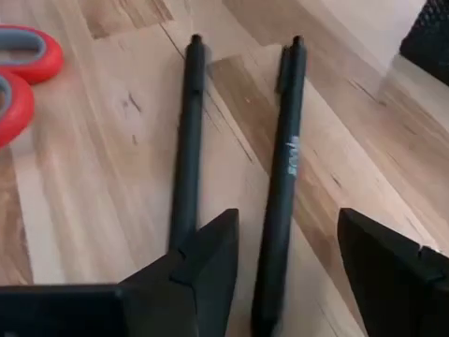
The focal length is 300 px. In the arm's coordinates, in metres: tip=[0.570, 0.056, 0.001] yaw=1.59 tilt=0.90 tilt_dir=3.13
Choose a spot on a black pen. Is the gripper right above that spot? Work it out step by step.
Black pen: pixel (270, 282)
Spot straight below the gripper: (293, 221)
Offset right in the picture ≈ -0.008 m
Offset up in the picture ≈ -0.021 m
Picture right, in the arm's axes = (cos(yaw), sin(yaw)) = (cos(1.59), sin(1.59)) = (-0.019, 1.000)
Picture up, in the arm's axes = (-sin(yaw), cos(yaw)) = (-1.000, -0.019)
Move = offset right · picture right + offset up · picture up = -0.008 · (-0.019, 1.000) + (-0.021) · (-1.000, -0.019) = (0.021, -0.008) m
Target = tip + move = (0.570, 0.056) + (0.021, -0.008) = (0.591, 0.048) m
Distance to move = √(0.021² + (-0.008)²) = 0.022 m
Lined up (within 0.02 m)? 0.022 ≥ 0.02, so no
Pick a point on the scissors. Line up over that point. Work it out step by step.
Scissors: pixel (8, 76)
Spot straight below the gripper: (293, 221)
Offset right in the picture ≈ -0.114 m
Offset up in the picture ≈ 0.052 m
Picture right, in the arm's axes = (cos(yaw), sin(yaw)) = (cos(1.59), sin(1.59)) = (-0.019, 1.000)
Picture up, in the arm's axes = (-sin(yaw), cos(yaw)) = (-1.000, -0.019)
Move = offset right · picture right + offset up · picture up = -0.114 · (-0.019, 1.000) + 0.052 · (-1.000, -0.019) = (-0.050, -0.115) m
Target = tip + move = (0.570, 0.056) + (-0.050, -0.115) = (0.520, -0.059) m
Distance to move = √((-0.050)² + (-0.115)²) = 0.125 m
Lined up to begin with (within 0.02 m)? 0.125 ≥ 0.02, so no
